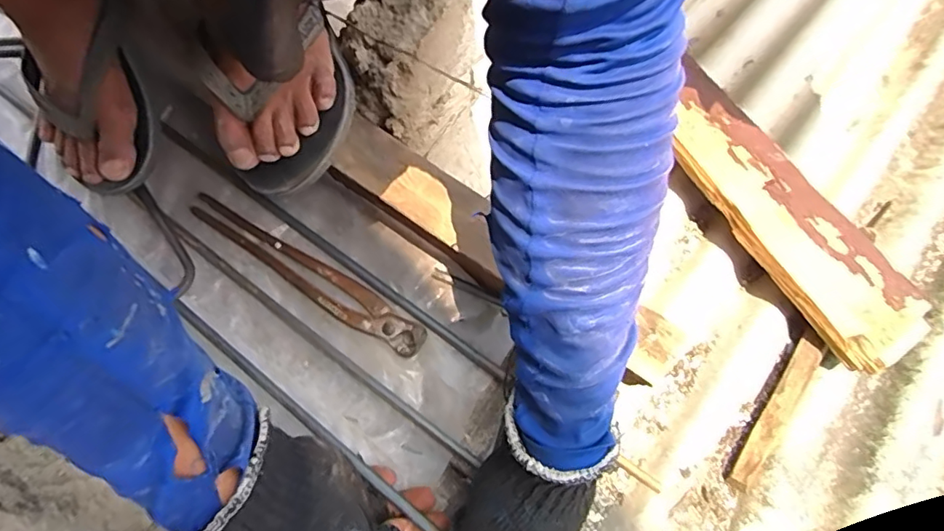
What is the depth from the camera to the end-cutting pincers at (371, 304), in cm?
46.0
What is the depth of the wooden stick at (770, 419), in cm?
49.4
